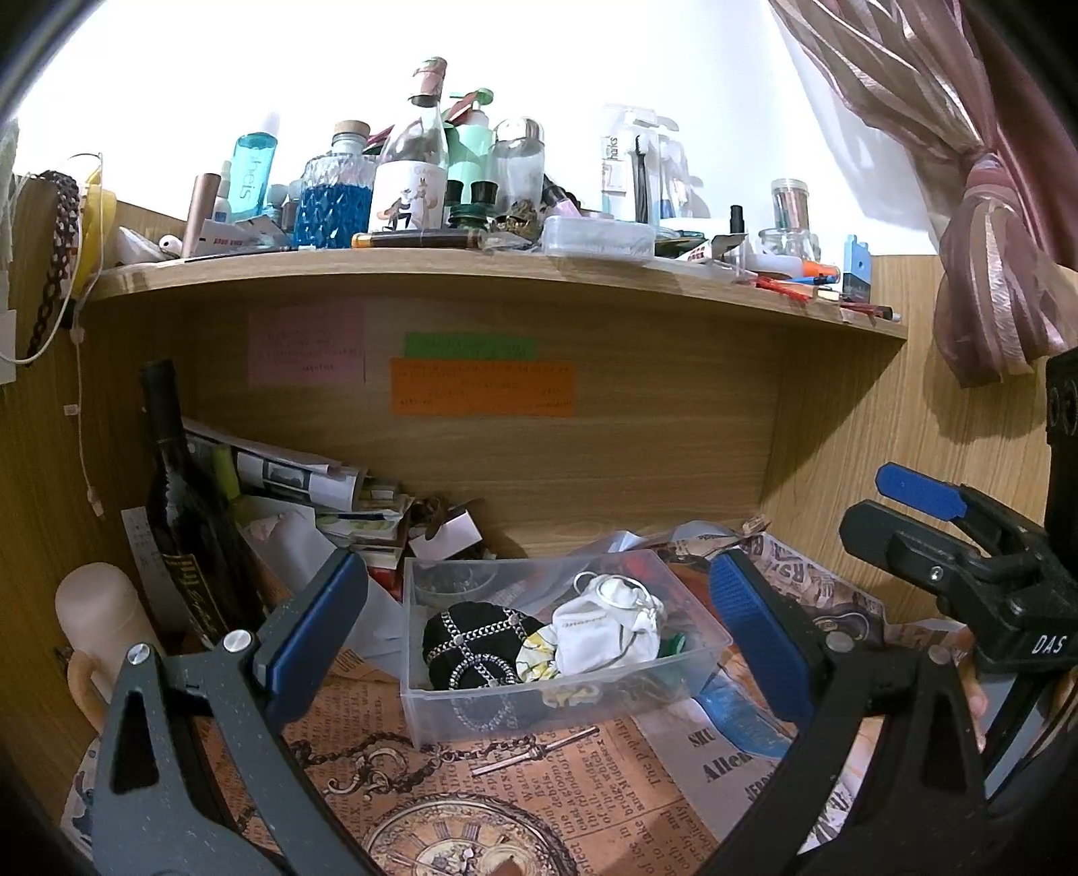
Find the true width of the paper at x=428, y=387. Answer in meters. Just the number.
0.059
Work out how long the paper at x=428, y=387 is. Answer in meters. Just the number.
0.201
Which is closer to the camera if you compare the tall dark bottle and the paper at x=428, y=387?
tall dark bottle
